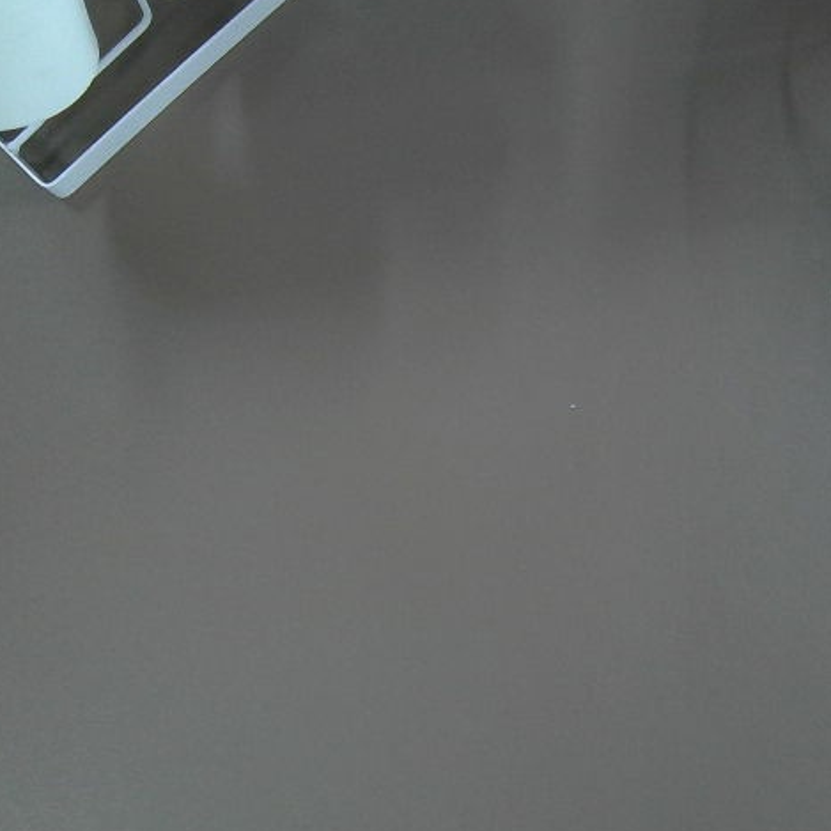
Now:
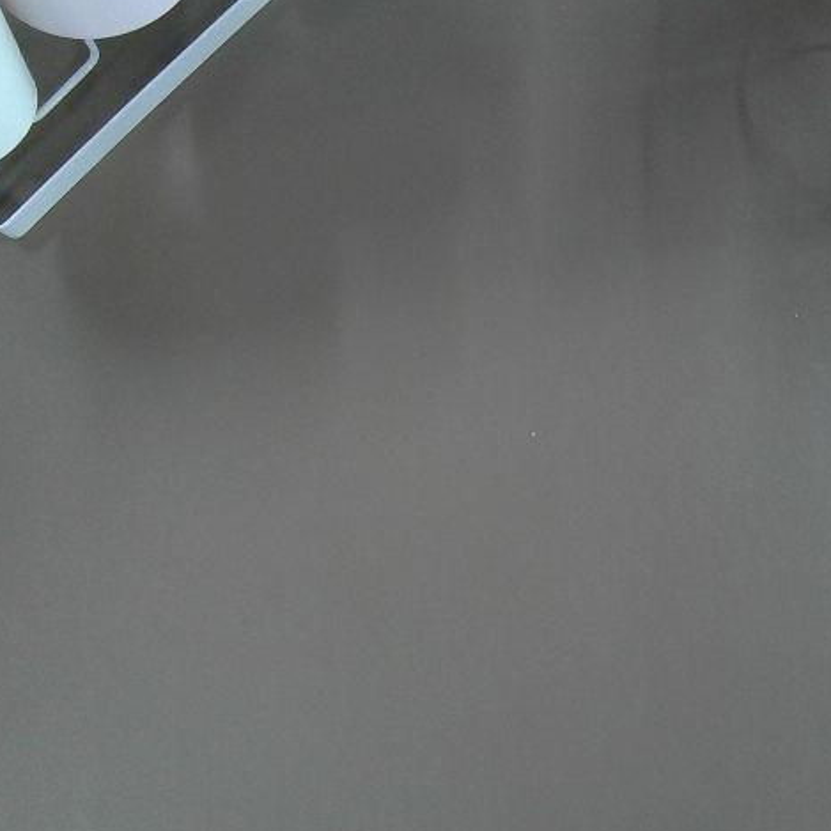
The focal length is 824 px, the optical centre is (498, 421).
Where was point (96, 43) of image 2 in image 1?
[150, 2]
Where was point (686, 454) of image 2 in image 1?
[723, 430]
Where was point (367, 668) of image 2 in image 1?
[402, 634]
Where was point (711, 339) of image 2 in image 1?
[750, 317]
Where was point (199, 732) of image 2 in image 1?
[233, 692]
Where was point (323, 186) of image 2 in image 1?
[369, 155]
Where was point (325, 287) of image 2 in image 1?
[368, 255]
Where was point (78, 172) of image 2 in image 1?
[127, 134]
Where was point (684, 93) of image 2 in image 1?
[729, 73]
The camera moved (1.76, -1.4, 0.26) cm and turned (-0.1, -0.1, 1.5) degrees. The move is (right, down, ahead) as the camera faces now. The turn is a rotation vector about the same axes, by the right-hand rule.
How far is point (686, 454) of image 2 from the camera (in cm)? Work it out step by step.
In image 1: (723, 430)
Lens distortion: small
With the camera's turn undone = (723, 430) rotated by (0.1, 0.1, -1.5) degrees = (725, 423)
Shift in x = 725 - 686 = 39 px
Pixels from centre = 725 - 498 = 227 px
Depth = (focal length * move right - pixels from centre * move ahead) / shift = (824 * 1.76 - 227 * 0.26) / 39 = (1450.24 - 59.02) / 39 = 1391.22 / 39 = 35.7 cm
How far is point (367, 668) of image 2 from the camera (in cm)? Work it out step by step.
In image 1: (402, 634)
Lens distortion: small
With the camera's turn undone = (402, 634) rotated by (0.1, 0.1, -1.5) degrees = (409, 635)
Shift in x = 409 - 367 = 42 px
Pixels from centre = 409 - 498 = -89 px
Depth = (focal length * move right - pixels from centre * move ahead) / shift = (824 * 1.76 - (-89) * 0.26) / 42 = (1450.24 - (-23.14)) / 42 = 1473.38 / 42 = 35.1 cm
